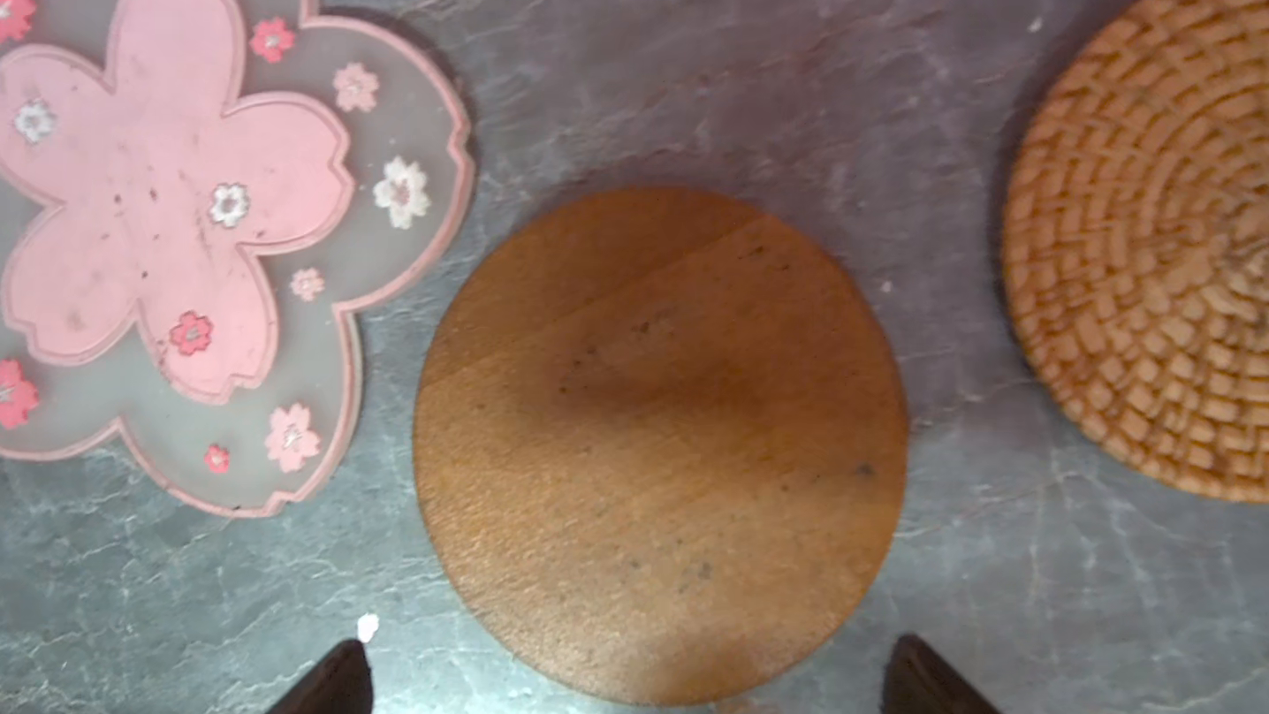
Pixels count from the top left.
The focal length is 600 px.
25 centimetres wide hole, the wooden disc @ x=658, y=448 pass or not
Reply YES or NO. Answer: YES
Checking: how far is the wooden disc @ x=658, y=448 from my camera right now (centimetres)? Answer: 13.2
